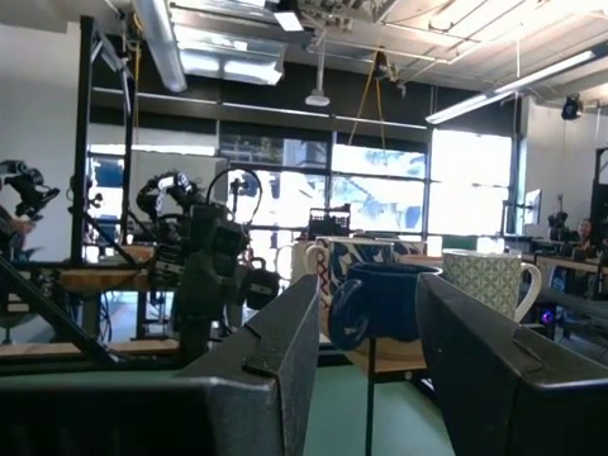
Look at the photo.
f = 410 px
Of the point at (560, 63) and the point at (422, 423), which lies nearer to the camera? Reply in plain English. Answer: Between the point at (560, 63) and the point at (422, 423), the one that comes first in depth is the point at (422, 423).
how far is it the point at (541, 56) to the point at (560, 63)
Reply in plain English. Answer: The distance from the point at (541, 56) to the point at (560, 63) is 32 cm.
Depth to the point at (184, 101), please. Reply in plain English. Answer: The photo places the point at (184, 101) at a depth of 435 cm.
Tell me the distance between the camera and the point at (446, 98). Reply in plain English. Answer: The camera sees the point at (446, 98) at a depth of 464 cm.
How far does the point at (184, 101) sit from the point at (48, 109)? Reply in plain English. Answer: The 3D distance between the point at (48, 109) and the point at (184, 101) comes to 130 cm.
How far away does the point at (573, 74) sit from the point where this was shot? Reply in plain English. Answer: Along the camera's viewing axis, the point at (573, 74) is 410 cm out.
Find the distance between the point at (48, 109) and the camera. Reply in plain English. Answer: The depth at the point at (48, 109) is 336 cm.
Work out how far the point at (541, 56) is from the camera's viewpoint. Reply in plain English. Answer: The range from the camera to the point at (541, 56) is 386 cm.
